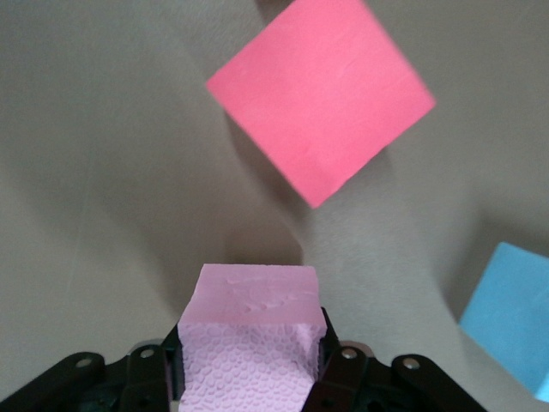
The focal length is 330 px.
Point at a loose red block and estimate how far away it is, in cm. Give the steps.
Position in the image: (319, 97)
Opposite edges: (258, 145), (386, 34)
Size in pixels = √((386 - 258)² + (145 - 34)²) = 169 px
Physical size ≈ 5.9 cm
Depth = focal length × physical size / size in pixels = 330 × 5.9 / 169 = 11.5 cm
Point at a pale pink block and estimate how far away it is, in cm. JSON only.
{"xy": [254, 336], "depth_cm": 13.2}
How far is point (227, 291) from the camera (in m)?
0.154
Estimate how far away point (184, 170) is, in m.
0.179
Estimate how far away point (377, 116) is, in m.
0.120
